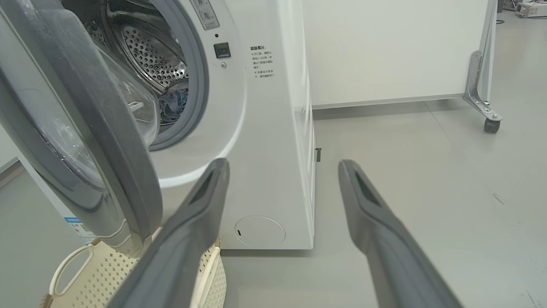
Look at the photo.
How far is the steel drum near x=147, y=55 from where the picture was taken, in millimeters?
807mm
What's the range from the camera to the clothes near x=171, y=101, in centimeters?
63.7cm
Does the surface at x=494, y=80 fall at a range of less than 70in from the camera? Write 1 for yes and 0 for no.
1
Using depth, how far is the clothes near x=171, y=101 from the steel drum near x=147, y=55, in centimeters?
27.7cm
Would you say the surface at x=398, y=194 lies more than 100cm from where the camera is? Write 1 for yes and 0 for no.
0
